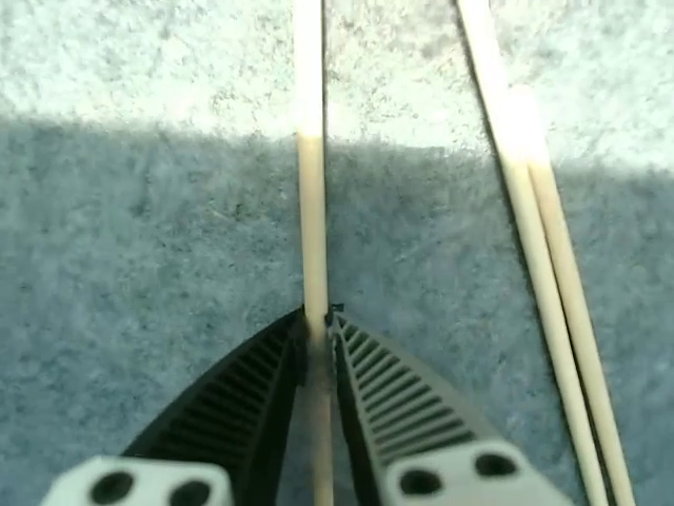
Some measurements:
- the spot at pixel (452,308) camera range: 5.3 inches
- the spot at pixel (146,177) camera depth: 4.9 inches
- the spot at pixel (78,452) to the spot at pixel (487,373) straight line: 5.3 inches
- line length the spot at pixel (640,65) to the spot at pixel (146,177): 4.8 inches
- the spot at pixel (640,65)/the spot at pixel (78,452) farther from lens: the spot at pixel (78,452)
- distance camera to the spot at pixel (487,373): 5.6 inches
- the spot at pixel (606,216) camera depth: 4.9 inches
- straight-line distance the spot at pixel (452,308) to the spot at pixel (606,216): 1.8 inches
